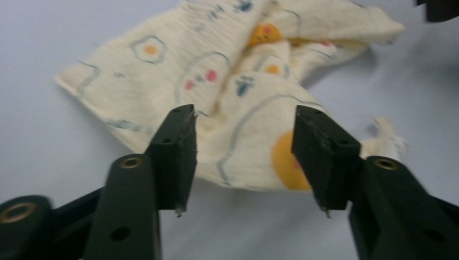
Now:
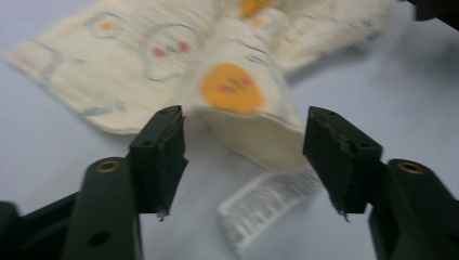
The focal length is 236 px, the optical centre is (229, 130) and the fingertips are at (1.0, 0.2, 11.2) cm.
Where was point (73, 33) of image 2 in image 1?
[115, 52]
